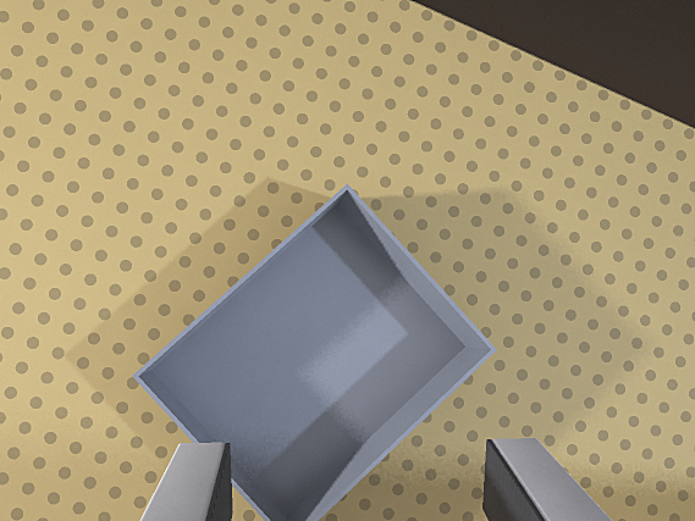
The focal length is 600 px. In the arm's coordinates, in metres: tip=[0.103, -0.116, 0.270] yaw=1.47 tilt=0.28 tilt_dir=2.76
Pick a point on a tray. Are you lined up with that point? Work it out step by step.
Tray: at (316, 364)
Where the gripper would land: (291, 374)
Error right in the picture ≈ 0.015 m
Error up in the picture ≈ 0.005 m
Picture right, in the arm's axes = (cos(yaw), sin(yaw)) = (cos(1.47), sin(1.47)) = (0.101, 0.995)
Picture up, in the arm's axes = (-sin(yaw), cos(yaw)) = (-0.995, 0.101)
Move = error right × picture right + error up × picture up = 0.015 × (0.101, 0.995) + 0.005 × (-0.995, 0.101) = (-0.003, 0.015) m
Goal = tip + move = (0.103, -0.116) + (-0.003, 0.015) = (0.100, -0.101) m
Distance to move = √((-0.003)² + 0.015²) = 0.015 m
Lined up (within 0.02 m)? 0.015 < 0.02, so yes
